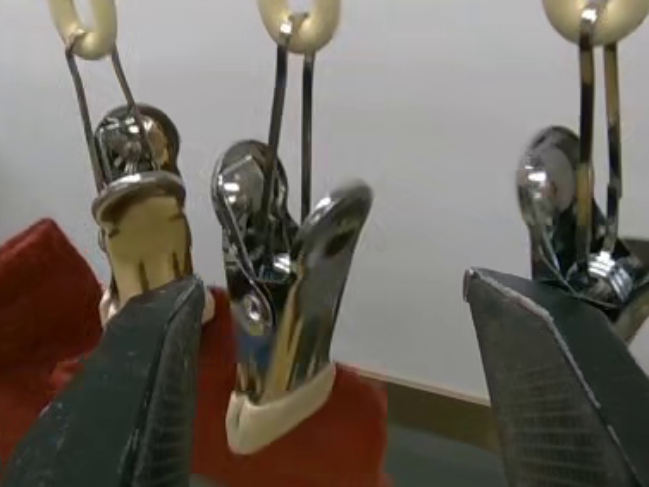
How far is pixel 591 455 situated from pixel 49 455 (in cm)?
5.3

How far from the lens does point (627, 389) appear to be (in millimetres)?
71

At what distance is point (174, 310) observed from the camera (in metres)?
0.084

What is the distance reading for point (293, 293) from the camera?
0.138m

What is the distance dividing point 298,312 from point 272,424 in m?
0.031

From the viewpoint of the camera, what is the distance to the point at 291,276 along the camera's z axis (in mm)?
137

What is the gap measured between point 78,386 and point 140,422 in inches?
0.40

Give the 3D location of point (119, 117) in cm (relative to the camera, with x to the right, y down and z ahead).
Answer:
(-4.7, -2.8, 14.9)

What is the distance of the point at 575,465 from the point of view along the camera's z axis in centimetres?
7.2

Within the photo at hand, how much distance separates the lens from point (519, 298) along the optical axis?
8.9 cm

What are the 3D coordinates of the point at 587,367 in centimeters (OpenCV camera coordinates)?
(2.8, 1.3, 7.3)

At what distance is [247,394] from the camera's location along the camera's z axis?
0.495 ft

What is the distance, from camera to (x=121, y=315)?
8.3 cm

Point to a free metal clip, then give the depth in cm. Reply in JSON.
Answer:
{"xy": [288, 302], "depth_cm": 13.9}
